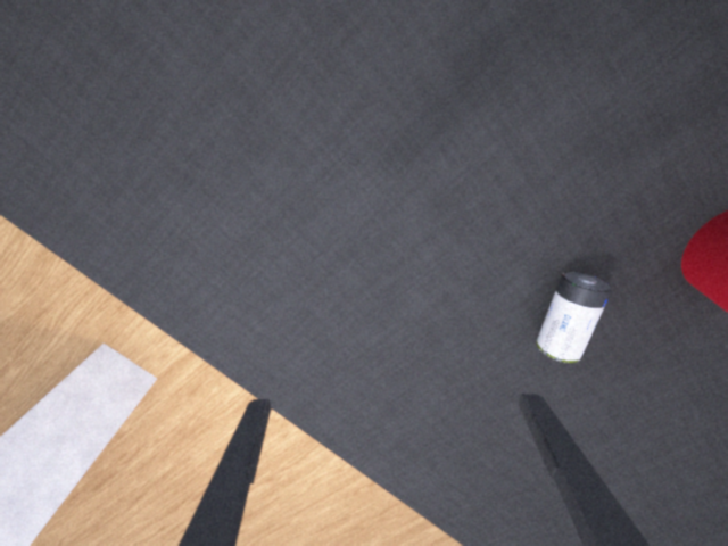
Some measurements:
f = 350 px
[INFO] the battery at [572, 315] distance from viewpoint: 20 cm
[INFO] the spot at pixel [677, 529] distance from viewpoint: 33 cm
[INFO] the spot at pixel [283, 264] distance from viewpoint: 21 cm
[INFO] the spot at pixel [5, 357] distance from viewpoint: 142 cm
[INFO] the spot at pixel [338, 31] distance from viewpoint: 16 cm
